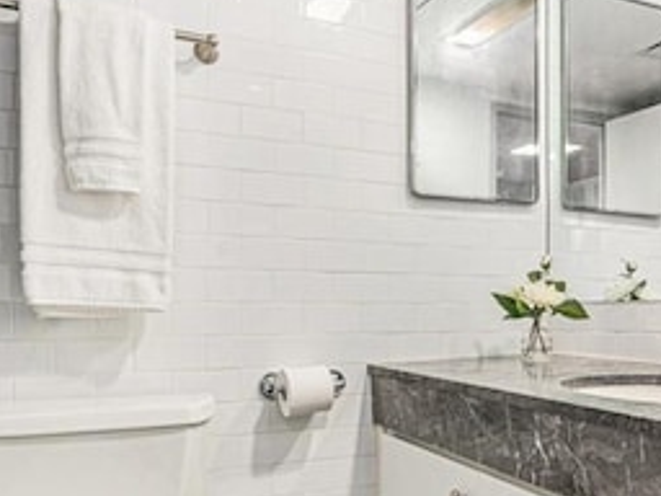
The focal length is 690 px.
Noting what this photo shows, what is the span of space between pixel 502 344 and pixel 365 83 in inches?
33.4

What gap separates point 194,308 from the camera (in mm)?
1697

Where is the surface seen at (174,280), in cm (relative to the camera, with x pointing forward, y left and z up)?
(169, 36, -8)

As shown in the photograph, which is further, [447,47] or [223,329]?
[447,47]

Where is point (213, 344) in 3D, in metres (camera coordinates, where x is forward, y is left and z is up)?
(1.70, 0.28, -0.24)

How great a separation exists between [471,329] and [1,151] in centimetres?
127

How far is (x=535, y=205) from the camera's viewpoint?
2.11 metres

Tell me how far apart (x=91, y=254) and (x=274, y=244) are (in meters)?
0.45

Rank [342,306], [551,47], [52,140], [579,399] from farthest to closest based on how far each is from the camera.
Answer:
[551,47]
[342,306]
[52,140]
[579,399]

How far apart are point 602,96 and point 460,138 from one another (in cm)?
45

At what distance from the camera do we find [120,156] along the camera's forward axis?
155 cm

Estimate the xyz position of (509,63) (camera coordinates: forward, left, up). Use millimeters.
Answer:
(2126, -557, 555)

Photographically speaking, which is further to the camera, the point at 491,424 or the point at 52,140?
the point at 52,140

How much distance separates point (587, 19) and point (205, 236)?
1.32 metres

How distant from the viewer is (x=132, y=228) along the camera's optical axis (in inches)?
61.9

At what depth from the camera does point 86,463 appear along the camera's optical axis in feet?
4.46

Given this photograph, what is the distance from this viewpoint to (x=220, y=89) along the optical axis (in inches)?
69.8

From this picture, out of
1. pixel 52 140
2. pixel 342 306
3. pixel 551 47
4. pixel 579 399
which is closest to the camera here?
pixel 579 399

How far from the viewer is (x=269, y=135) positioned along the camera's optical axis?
1.81 metres

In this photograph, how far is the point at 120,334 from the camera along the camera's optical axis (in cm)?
162

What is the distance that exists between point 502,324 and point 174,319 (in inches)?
37.4

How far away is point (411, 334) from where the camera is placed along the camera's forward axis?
190 cm

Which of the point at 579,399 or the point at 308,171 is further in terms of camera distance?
the point at 308,171
